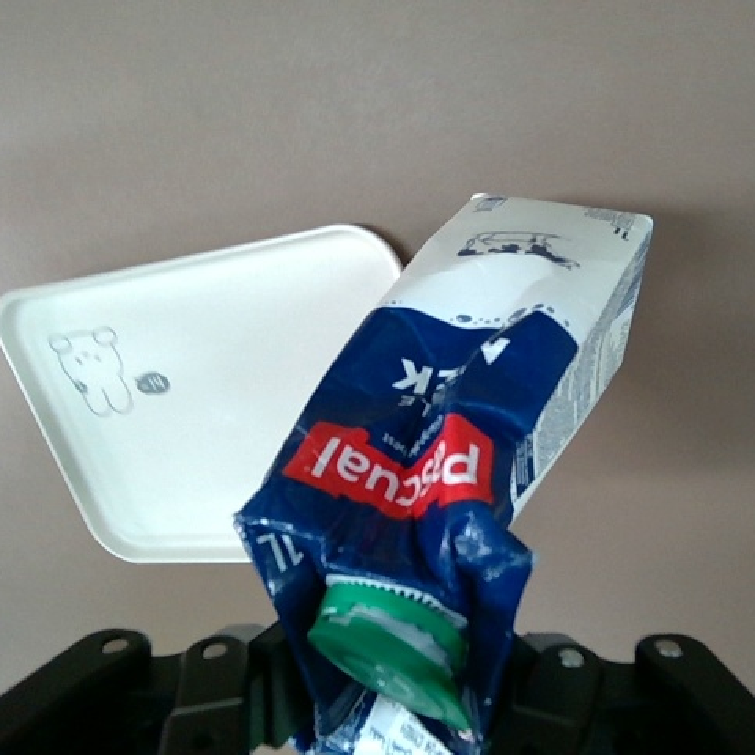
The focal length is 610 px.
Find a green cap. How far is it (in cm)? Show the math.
Pixel: (392, 626)
Endpoints: (317, 614), (460, 673)
Apparent size = √((460 - 317)² + (673 - 614)²) = 155 px
Real size ≈ 2.5 cm
Depth = focal length · real size / apparent size = 610 · 2.5 / 155 = 9.8 cm
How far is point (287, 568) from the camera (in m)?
0.101
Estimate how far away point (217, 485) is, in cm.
44.1
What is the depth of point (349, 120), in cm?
32.1
